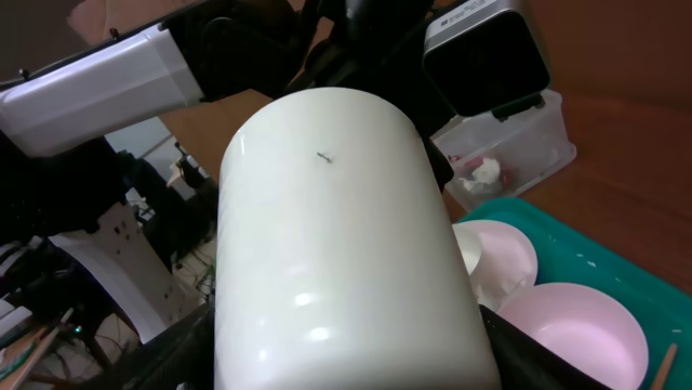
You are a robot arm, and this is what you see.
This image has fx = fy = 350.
Compute the norm of the vector from point (586, 259) to point (35, 115). (in meters) Roughly is fine.
=> Somewhere around 0.54 m.
Compute the norm of the vector from point (667, 66) to point (263, 155). (in meters) Roughly is fine.
=> Somewhere around 0.63 m.
Compute the norm of the vector from point (643, 184) to point (523, 129). (in meters) Roughly is fine.
=> Somewhere around 0.15 m.
How far off is point (643, 184) from whoever took this picture? (in meters) Roughly is fine.
=> The camera is 0.43 m from point (643, 184).
How far does point (586, 259) lie from the point of view of this shot? (in meters) Roughly is fine.
=> That's 0.39 m.
For point (263, 155) and point (667, 66), which is farther from the camera?
=> That's point (667, 66).
